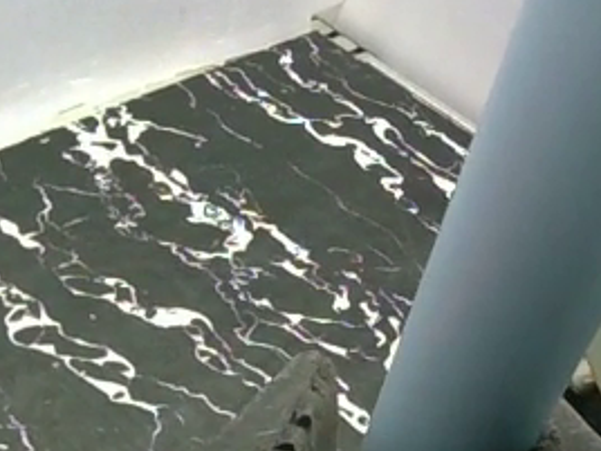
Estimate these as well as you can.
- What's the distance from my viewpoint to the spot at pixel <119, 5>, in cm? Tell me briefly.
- From the viewpoint of this photo, the spot at pixel <119, 5> is 69.0 centimetres away.
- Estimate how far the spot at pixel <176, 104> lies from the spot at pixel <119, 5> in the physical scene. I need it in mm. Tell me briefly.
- The spot at pixel <119, 5> and the spot at pixel <176, 104> are 78 millimetres apart.
